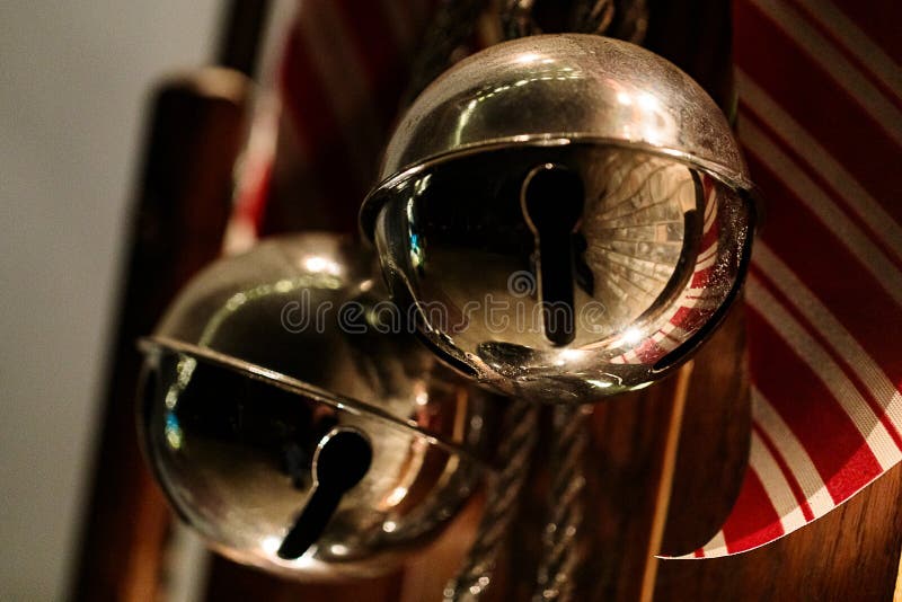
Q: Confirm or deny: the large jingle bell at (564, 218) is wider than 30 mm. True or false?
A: true
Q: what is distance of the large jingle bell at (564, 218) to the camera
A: 21.1 cm.
